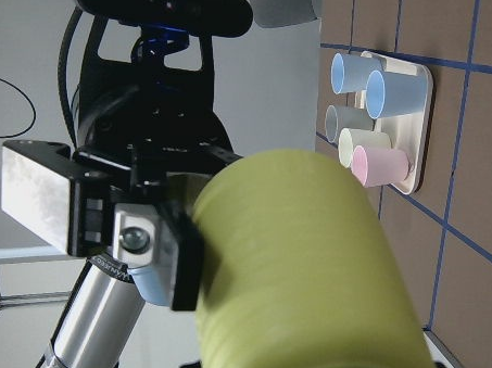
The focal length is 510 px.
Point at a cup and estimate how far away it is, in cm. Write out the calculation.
Location: (352, 70)
Edges: (356, 55), (356, 90)
Apparent span = 90 - 55 = 35 px
Actual span ≈ 6.5 cm
Distance from the camera = focal length × actual span / apparent span = 510 × 6.5 / 35 = 94.7 cm
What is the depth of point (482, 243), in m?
0.697
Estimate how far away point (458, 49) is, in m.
0.727
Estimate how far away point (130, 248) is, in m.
0.151
